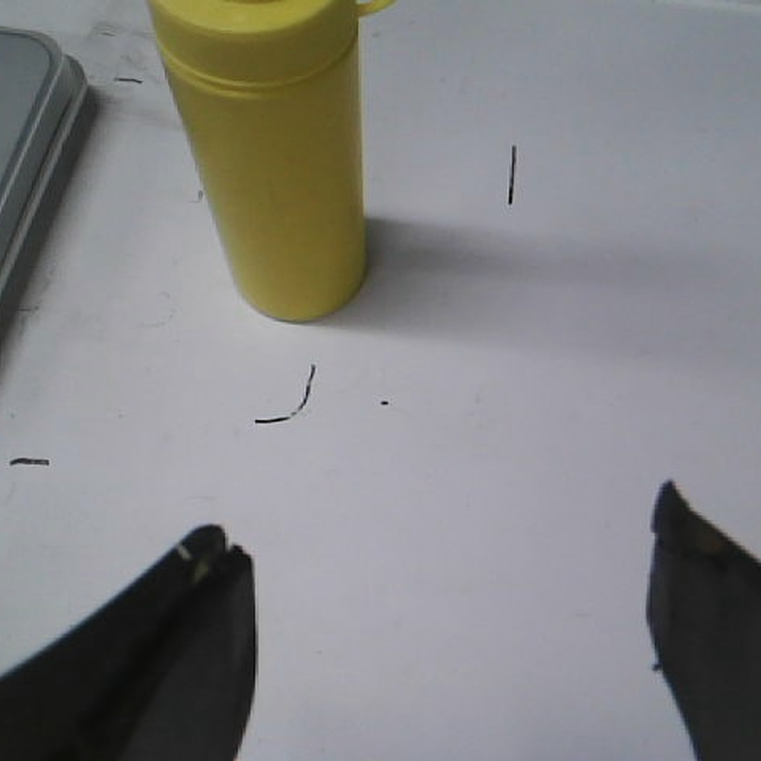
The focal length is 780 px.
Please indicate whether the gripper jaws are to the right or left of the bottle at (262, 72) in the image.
right
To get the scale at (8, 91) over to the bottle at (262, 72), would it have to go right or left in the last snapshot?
right
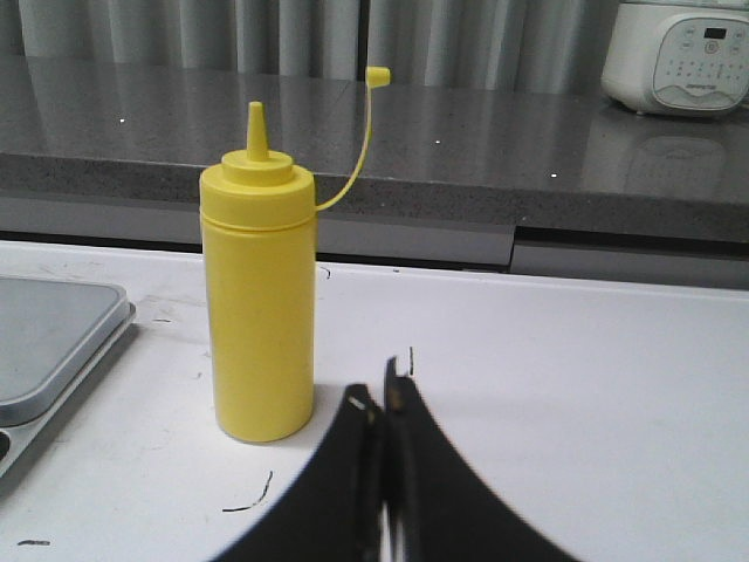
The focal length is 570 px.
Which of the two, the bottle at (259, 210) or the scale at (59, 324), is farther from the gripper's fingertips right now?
scale
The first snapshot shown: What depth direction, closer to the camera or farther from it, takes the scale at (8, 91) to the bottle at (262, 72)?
closer
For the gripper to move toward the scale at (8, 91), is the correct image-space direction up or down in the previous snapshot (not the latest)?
up
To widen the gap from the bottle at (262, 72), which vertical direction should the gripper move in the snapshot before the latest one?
down
